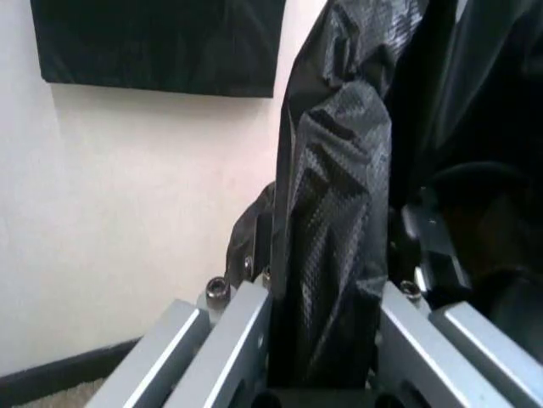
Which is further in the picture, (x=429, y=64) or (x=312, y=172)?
(x=429, y=64)

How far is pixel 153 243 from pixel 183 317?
1.424ft

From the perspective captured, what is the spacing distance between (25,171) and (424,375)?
1.548 feet

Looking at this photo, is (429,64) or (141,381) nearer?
(141,381)

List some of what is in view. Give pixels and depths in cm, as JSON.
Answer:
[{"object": "bag", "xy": [335, 222], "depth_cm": 7.7}]

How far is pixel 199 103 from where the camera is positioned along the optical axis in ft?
1.405

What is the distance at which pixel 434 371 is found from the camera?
0.061m

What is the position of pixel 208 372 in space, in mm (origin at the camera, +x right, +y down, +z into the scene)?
(-14, 28, 62)

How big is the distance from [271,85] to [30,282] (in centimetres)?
43.3

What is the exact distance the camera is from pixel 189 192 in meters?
0.470

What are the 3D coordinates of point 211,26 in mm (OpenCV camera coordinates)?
(-79, -184, 373)

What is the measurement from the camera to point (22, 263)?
39.6 centimetres

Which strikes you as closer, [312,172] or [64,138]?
[312,172]

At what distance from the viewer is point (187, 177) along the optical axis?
45.9cm

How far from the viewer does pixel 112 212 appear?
427 millimetres

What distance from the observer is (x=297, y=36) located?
455 millimetres

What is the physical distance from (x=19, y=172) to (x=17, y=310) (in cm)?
17.2

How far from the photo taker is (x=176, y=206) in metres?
0.468
